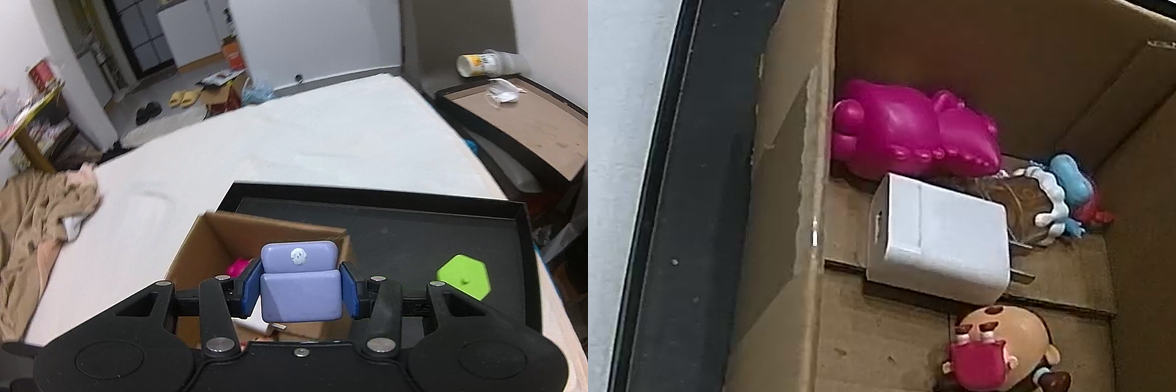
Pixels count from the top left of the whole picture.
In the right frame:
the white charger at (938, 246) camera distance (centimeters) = 24.4
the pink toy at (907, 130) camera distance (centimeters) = 25.5
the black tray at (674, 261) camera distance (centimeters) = 25.9
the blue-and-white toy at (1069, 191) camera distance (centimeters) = 27.3
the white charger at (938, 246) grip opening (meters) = 0.049
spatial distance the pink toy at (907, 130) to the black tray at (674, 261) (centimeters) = 9.3
